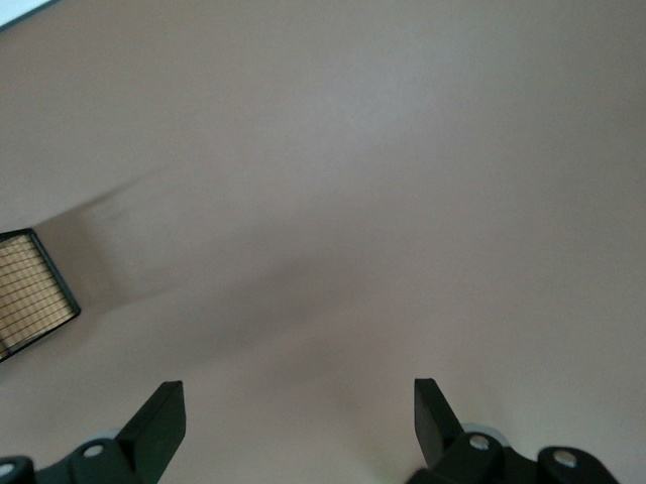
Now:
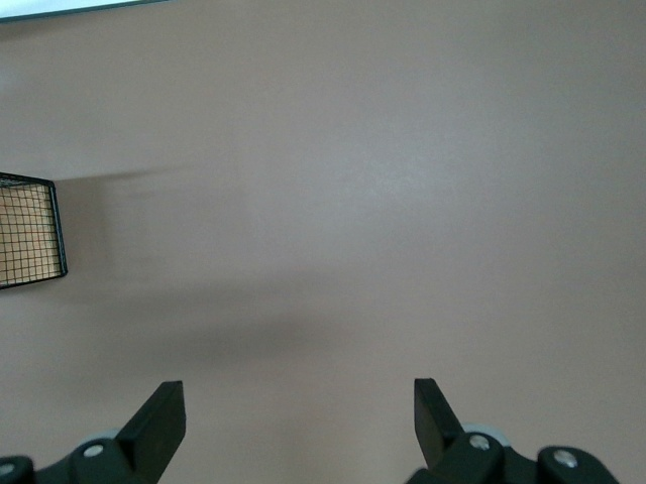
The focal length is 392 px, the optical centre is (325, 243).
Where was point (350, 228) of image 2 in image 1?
[339, 182]
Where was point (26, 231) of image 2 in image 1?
[24, 286]
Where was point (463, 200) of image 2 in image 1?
[447, 116]
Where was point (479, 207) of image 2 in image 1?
[466, 118]
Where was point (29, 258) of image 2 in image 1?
[38, 310]
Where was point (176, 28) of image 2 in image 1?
[89, 26]
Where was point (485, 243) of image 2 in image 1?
[481, 155]
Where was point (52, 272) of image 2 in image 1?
[66, 315]
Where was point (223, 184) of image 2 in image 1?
[197, 177]
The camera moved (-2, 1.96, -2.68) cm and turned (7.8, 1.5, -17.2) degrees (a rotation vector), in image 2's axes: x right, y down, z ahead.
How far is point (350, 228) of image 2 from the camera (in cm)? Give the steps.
In image 1: (339, 182)
Lens distortion: small
Without the rotation = (339, 182) rotated by (-7.8, -1.5, 17.2) degrees = (338, 240)
Disparity in x = 338 − 350 = -12 px
Pixels from centre = 338 − 325 = 13 px
Depth = (focal length × move right − pixels from centre × move ahead) / disparity = (392 × (-2) − 13 × (-2.68)) / (-12) = (-784 − (-34.84)) / (-12) = -749.16 / (-12) = 62.4 cm
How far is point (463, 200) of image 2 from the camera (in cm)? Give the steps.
In image 1: (447, 116)
Lens distortion: small
Without the rotation = (447, 116) rotated by (-7.8, -1.5, 17.2) degrees = (456, 211)
Disparity in y = 211 − 200 = 11 px
Pixels from centre = 211 − 243 = -32 px
Depth = (focal length × move down − pixels from centre × move ahead) / disparity = (392 × 1.96 − (-32) × (-2.68)) / 11 = (768.32 − 85.76) / 11 = 682.56 / 11 = 62.1 cm
